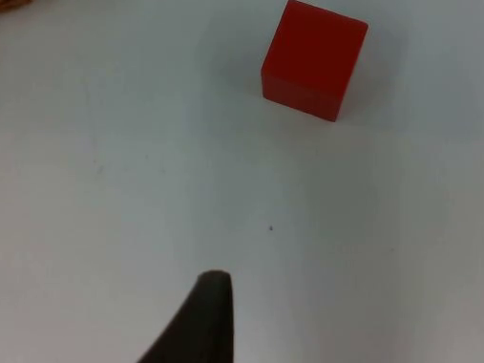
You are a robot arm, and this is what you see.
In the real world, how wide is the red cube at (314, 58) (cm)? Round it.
approximately 5 cm
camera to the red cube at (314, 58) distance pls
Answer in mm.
approximately 330 mm
